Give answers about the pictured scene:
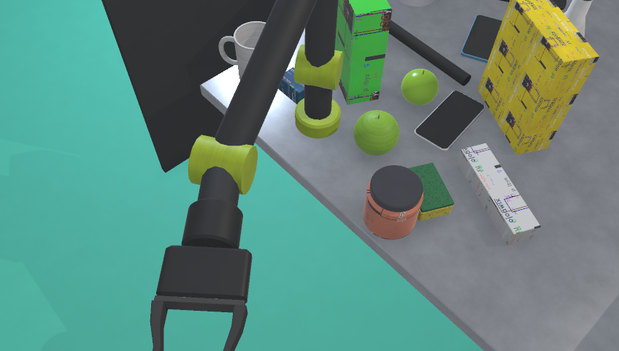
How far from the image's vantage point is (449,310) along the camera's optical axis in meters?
0.793

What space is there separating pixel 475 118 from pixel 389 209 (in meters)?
0.331

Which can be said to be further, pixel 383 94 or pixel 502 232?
pixel 383 94

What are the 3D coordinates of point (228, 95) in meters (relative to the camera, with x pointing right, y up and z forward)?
(-0.161, 0.158, 1.049)

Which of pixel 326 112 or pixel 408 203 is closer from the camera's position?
pixel 408 203

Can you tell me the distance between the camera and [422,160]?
0.955m

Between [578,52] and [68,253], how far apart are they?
139.9 centimetres

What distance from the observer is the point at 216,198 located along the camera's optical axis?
2.056 feet

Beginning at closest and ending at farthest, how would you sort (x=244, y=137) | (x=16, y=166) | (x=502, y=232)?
(x=244, y=137), (x=502, y=232), (x=16, y=166)

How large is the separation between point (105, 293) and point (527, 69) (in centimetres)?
121.1

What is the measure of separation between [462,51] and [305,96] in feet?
1.292

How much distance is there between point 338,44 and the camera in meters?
1.010

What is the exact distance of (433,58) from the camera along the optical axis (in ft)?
3.565

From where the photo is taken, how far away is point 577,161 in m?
0.956

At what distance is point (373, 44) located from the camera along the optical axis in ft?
3.044

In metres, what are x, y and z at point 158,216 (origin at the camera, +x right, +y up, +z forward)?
(-0.461, -0.124, 1.627)

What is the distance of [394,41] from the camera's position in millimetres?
1149
